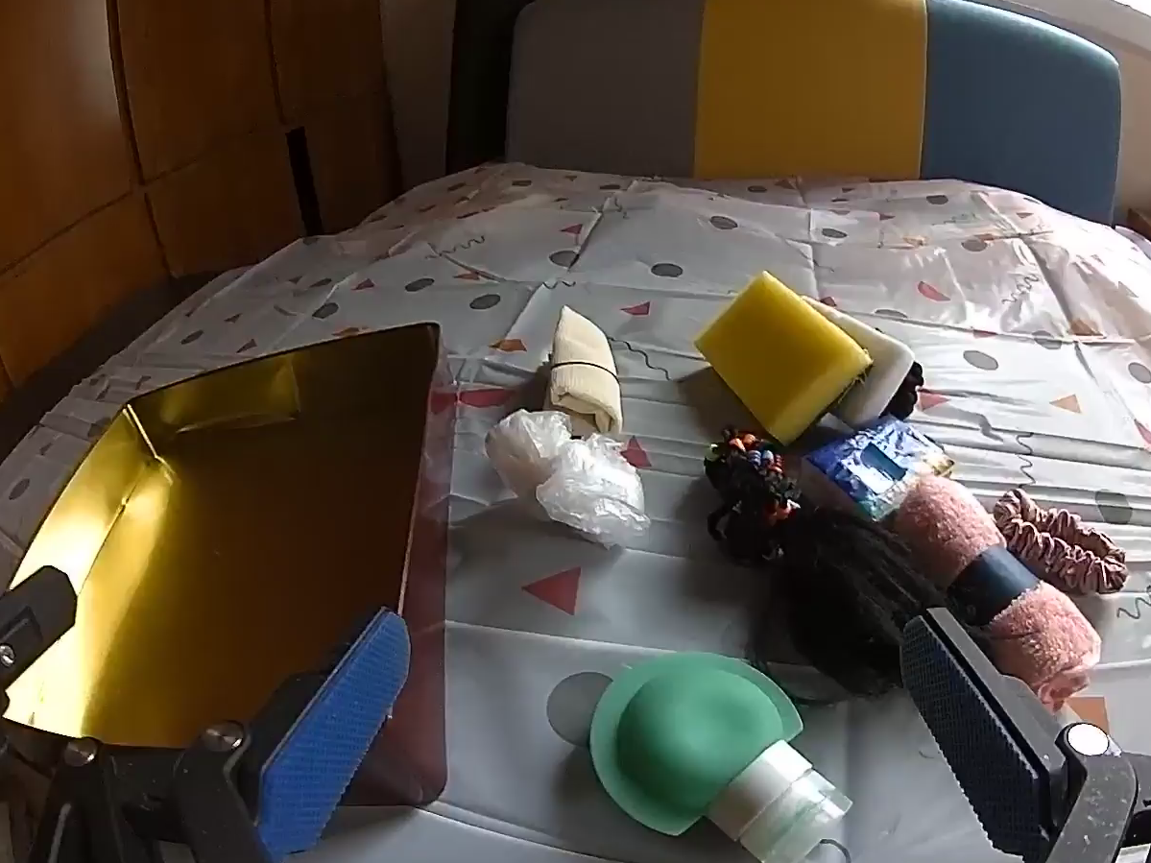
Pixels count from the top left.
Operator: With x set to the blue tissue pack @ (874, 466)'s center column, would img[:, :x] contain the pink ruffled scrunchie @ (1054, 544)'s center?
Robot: No
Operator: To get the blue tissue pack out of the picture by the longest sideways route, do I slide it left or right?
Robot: Left
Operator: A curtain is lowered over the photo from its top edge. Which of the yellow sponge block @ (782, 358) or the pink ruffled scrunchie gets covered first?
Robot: The yellow sponge block
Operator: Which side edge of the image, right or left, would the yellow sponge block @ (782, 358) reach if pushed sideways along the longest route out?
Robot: Left
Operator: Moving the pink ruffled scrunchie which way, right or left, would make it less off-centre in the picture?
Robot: Left
